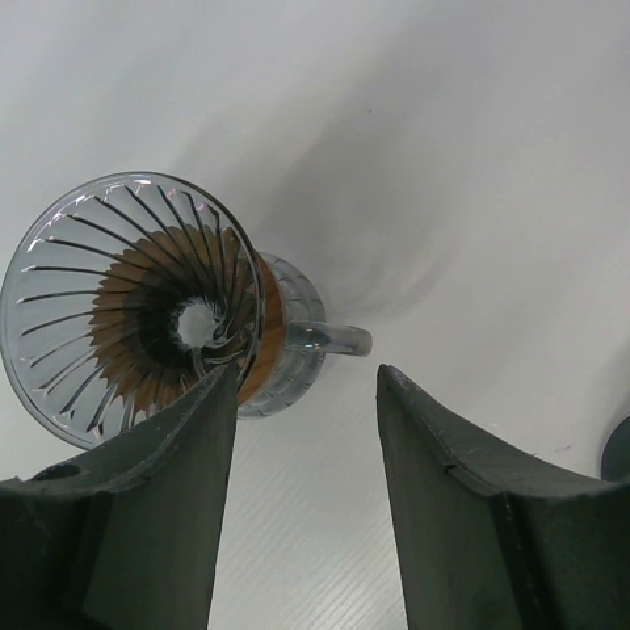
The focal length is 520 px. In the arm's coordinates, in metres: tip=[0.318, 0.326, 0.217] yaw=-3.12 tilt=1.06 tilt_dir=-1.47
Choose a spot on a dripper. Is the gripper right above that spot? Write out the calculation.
Dripper: pixel (131, 301)
Going straight down, the gripper lands at: (353, 391)
Offset right in the picture ≈ -0.100 m
Offset up in the picture ≈ 0.042 m
Picture right, in the arm's axes = (cos(yaw), sin(yaw)) = (cos(-3.12), sin(-3.12)) = (-1.000, -0.022)
Picture up, in the arm's axes = (-sin(yaw), cos(yaw)) = (0.022, -1.000)
Move = offset right × picture right + offset up × picture up = -0.100 × (-1.000, -0.022) + 0.042 × (0.022, -1.000) = (0.101, -0.040) m
Goal = tip + move = (0.318, 0.326) + (0.101, -0.040) = (0.419, 0.286) m
Distance to move = √(0.101² + (-0.040)²) = 0.109 m
Lined up (within 0.02 m)? 0.109 ≥ 0.02, so no
